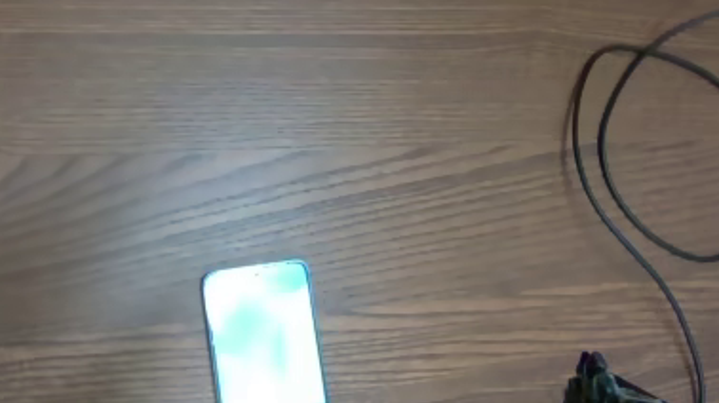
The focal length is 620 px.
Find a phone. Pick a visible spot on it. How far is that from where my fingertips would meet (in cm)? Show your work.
Where the fingertips would meet: at (273, 398), depth ≈ 9.5 cm
Phone: at (272, 384), depth ≈ 41.8 cm
Forward = object depth − fingertip depth = 41.8 − 9.5 = 32.3 cm
Right of the fingertips ≈ -0.4 cm
Down from the fingertips ≈ 10.5 cm
Straight-line distance = √(forward² + right² + down²) = √(32.3² + (-0.4)² + 10.5²) = 34.0 cm
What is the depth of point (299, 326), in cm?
43.0
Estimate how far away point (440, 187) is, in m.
0.487
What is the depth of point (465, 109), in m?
0.506
